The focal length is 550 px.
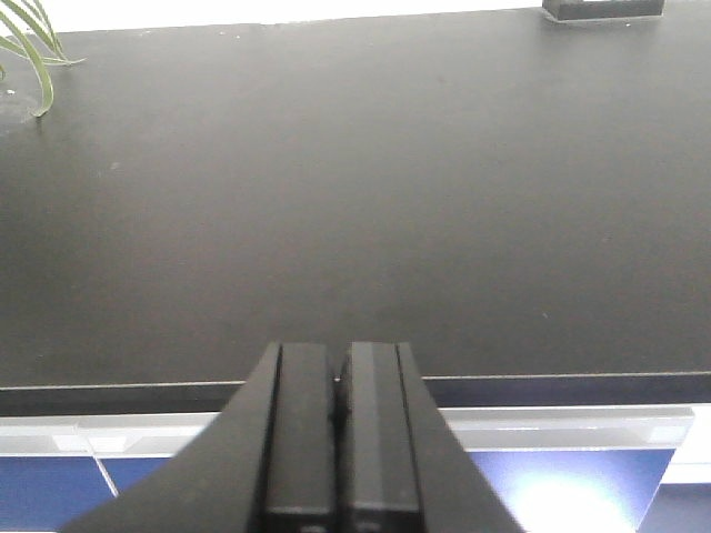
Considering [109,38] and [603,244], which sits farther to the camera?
[109,38]

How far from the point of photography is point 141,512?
0.212ft

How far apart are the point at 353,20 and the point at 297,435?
0.850 metres

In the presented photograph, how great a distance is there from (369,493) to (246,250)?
1.001 ft

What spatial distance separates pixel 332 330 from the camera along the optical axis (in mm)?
323

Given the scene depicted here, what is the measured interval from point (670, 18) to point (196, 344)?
76.6cm

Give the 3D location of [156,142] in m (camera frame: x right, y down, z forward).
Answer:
(-0.176, -0.094, 0.520)

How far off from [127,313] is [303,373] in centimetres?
25.3

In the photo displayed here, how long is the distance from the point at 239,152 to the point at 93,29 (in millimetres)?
578

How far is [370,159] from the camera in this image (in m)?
0.463

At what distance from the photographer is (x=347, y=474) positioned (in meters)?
0.081

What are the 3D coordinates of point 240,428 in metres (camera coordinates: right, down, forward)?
(-0.016, 0.029, 0.086)

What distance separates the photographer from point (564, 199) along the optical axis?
15.38 inches

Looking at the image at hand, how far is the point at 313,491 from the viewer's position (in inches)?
3.08

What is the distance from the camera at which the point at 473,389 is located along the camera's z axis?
0.990ft

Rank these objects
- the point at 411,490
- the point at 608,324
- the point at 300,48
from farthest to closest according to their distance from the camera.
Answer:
1. the point at 300,48
2. the point at 608,324
3. the point at 411,490

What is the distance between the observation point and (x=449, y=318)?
304 mm

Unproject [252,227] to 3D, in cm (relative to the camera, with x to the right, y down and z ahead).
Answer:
(-6.5, -1.0, 39.3)

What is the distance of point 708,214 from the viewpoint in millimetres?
371

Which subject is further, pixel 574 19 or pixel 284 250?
pixel 574 19

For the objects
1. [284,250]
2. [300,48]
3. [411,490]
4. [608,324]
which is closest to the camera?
[411,490]

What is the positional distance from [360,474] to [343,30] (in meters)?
0.809

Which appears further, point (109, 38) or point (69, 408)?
point (109, 38)
